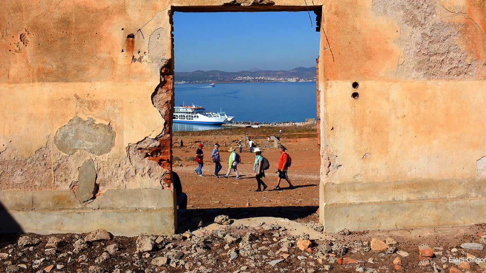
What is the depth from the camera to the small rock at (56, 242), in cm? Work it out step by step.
Opposite edges: (47, 242), (64, 242)
Actual size parallel to the image plane ≈ 24.0 cm
Size in pixels = 64 - 47 = 17 px
Focal length ≈ 400 px
Distance from the camera = focal length · actual size / size in pixels = 400 · 24.0 / 17 = 564.7 cm
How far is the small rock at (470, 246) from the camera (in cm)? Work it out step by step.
Opposite edges: (460, 245), (483, 246)
Actual size parallel to the image plane ≈ 30.3 cm
Size in pixels = √((483 - 460)² + (246 - 245)²) = 23 px
Distance from the camera = focal length · actual size / size in pixels = 400 · 30.3 / 23 = 527.0 cm
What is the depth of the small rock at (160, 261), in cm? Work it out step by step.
Opposite edges: (151, 261), (167, 262)
Actual size parallel to the image plane ≈ 19.8 cm
Size in pixels = √((167 - 151)² + (262 - 261)²) = 16 px
Distance from the camera = focal length · actual size / size in pixels = 400 · 19.8 / 16 = 495.0 cm
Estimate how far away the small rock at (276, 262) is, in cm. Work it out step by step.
Opposite edges: (269, 264), (283, 259)
Actual size parallel to the image plane ≈ 19.3 cm
Size in pixels = √((283 - 269)² + (264 - 259)²) = 15 px
Distance from the camera = focal length · actual size / size in pixels = 400 · 19.3 / 15 = 514.7 cm
